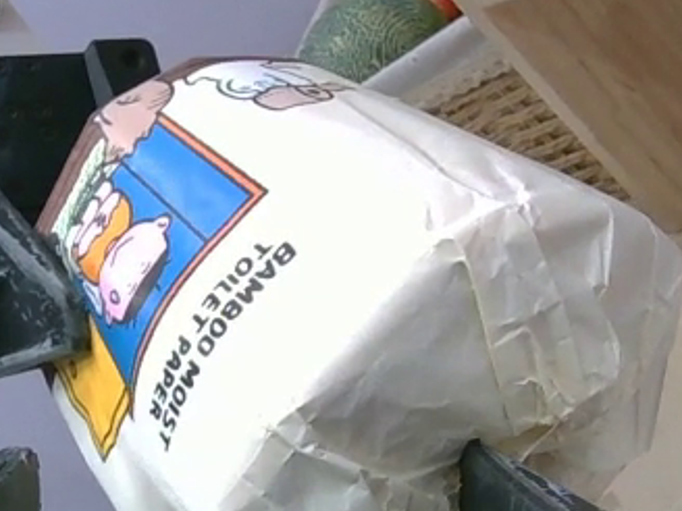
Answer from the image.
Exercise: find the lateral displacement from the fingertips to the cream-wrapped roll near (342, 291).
right: 1.5 cm
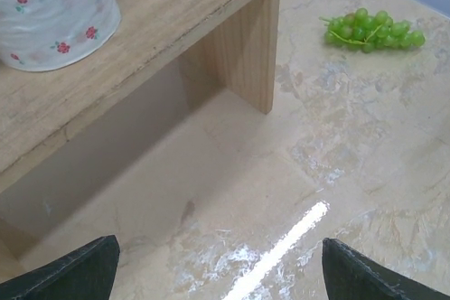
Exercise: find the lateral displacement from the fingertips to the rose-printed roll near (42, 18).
left: 12.8 cm
